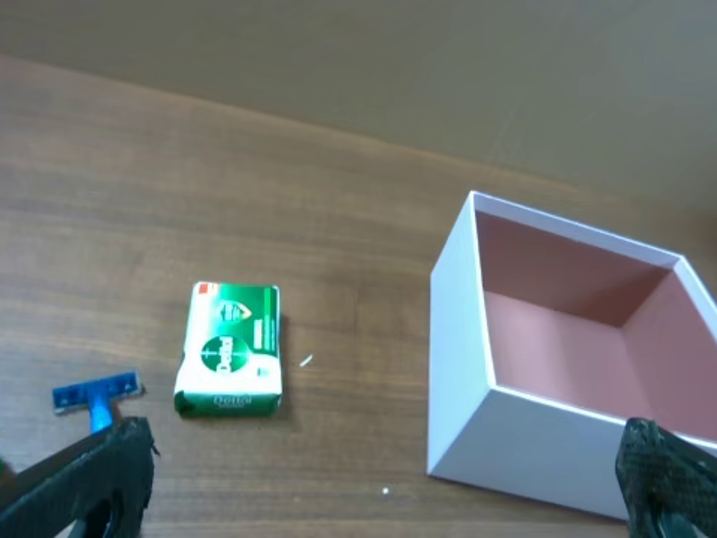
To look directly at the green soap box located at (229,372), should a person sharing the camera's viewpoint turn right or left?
left
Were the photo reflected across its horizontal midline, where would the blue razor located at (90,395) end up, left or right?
left
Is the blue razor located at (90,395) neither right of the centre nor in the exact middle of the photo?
yes
